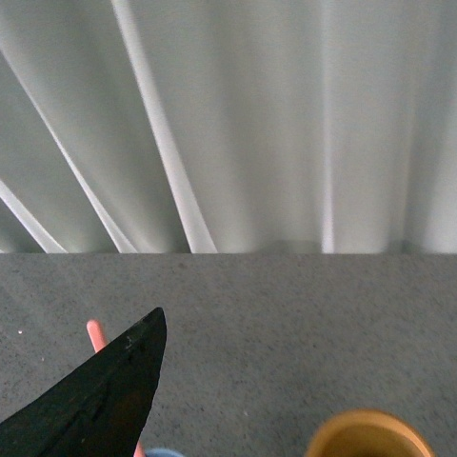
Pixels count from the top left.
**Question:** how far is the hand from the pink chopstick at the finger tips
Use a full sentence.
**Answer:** The distance separating the pink chopstick from the fingertips is 199 millimeters.

